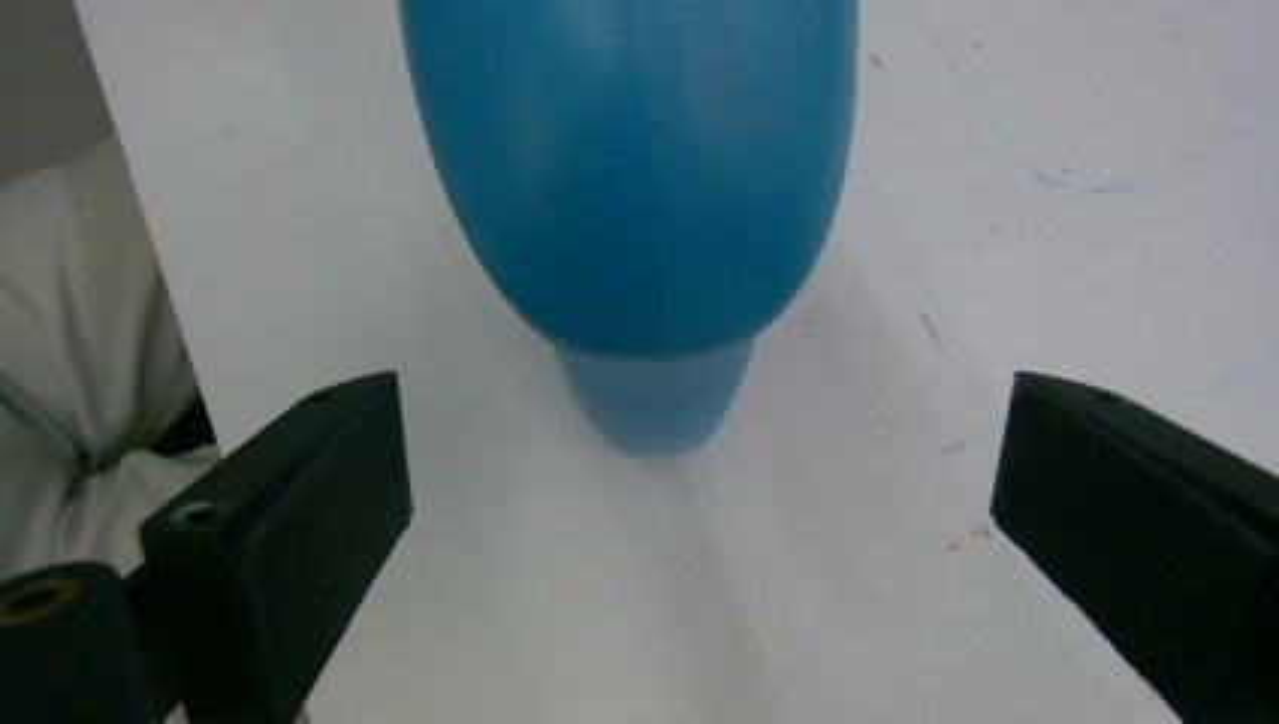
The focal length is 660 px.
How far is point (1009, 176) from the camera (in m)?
0.238
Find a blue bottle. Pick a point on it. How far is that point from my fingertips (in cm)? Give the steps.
Where the fingertips would meet: at (690, 399), depth: about 11.2 cm
Blue bottle: at (637, 122), depth: about 6.3 cm
Ahead = object depth - fingertip depth = 6.3 - 11.2 = -4.9 cm
Right of the fingertips: about -0.9 cm
Down from the fingertips: about -3.0 cm
Distance = sqrt(ahead^2 + right^2 + down^2) = sqrt((-4.9)^2 + (-0.9)^2 + (-3.0)^2) = 5.8 cm
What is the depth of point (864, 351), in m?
0.225
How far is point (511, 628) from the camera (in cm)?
20.9
